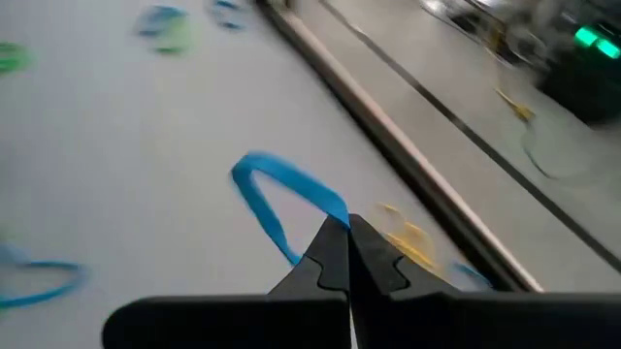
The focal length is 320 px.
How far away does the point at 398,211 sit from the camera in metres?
0.301

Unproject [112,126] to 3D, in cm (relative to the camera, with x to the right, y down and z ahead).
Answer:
(-19.5, -4.8, 30.1)

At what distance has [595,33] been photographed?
2.093m

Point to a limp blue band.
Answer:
(282,198)

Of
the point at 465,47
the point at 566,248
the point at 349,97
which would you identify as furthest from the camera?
the point at 465,47

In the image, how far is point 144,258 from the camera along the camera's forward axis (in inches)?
9.26

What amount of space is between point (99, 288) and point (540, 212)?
1.842m

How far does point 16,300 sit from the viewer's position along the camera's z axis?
20.5 cm

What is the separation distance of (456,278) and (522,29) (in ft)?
9.636

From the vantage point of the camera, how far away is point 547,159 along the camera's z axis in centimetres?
182.1

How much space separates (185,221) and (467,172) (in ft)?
5.337

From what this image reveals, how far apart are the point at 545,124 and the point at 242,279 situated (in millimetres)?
2401

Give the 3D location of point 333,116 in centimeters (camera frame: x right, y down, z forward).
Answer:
(2.0, -6.8, 36.4)

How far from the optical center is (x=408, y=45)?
2.303 meters

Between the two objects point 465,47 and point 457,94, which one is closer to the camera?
point 457,94

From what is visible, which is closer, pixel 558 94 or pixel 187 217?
pixel 187 217

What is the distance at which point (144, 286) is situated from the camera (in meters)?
0.224

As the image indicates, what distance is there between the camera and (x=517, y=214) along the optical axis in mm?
1514
